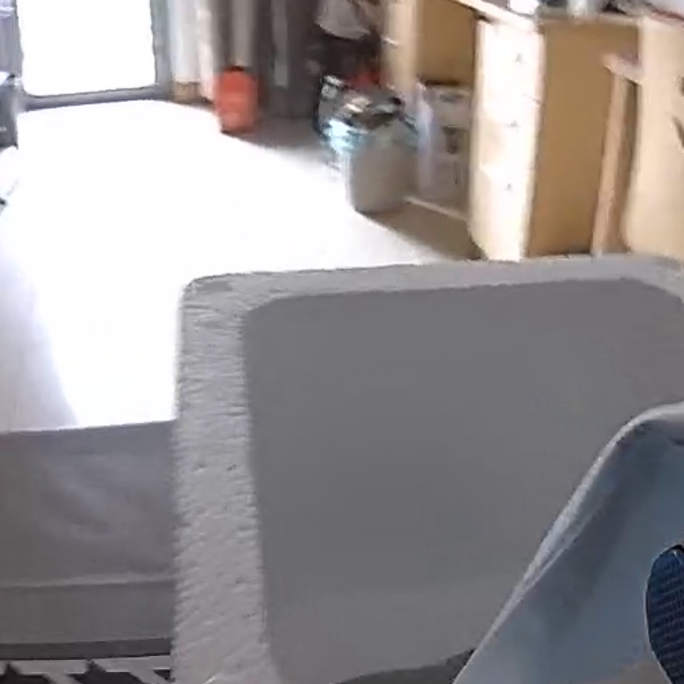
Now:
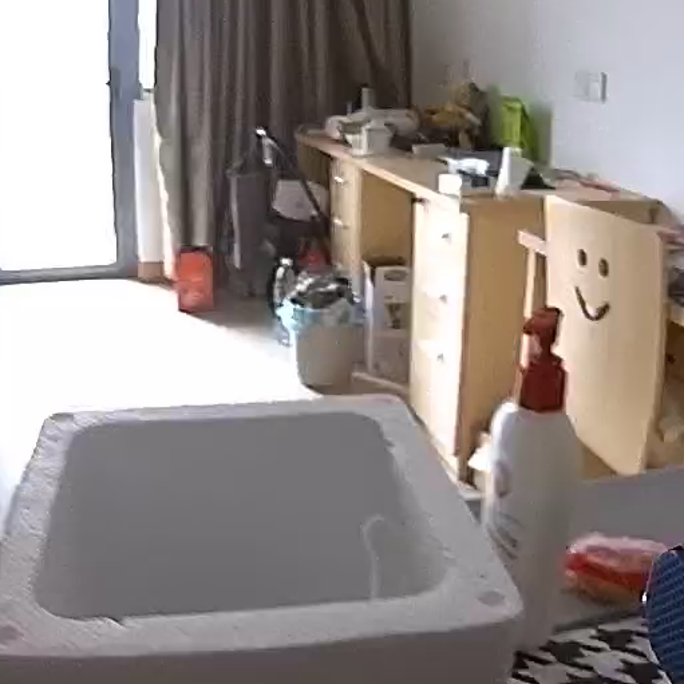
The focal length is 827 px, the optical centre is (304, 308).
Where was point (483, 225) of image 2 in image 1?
[559, 48]
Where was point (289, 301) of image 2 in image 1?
[339, 122]
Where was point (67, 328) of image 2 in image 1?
[103, 153]
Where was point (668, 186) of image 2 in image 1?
out of view
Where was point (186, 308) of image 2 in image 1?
[228, 129]
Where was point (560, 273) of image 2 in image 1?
[656, 103]
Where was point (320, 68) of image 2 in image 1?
out of view
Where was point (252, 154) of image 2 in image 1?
out of view
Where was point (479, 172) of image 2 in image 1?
out of view
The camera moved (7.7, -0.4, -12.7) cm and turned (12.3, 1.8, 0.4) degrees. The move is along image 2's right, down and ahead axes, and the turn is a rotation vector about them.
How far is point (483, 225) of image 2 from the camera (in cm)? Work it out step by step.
In image 1: (559, 48)
Lens distortion: too large to triangulate
Depth by eye ≈ 188.1 cm
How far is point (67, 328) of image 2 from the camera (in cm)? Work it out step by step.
In image 1: (103, 153)
Lens distortion: too large to triangulate
Depth by eye ≈ 323.7 cm
